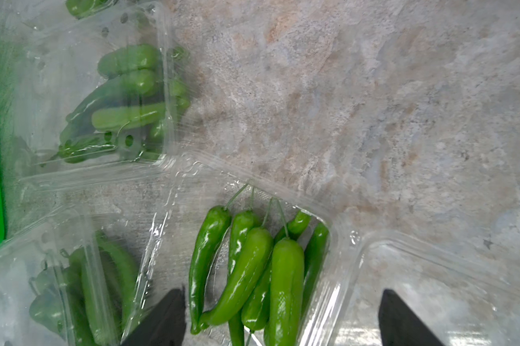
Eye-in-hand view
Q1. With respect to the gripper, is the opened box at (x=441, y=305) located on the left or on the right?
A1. right

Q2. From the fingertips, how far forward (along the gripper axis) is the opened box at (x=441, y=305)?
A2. 0.059 meters

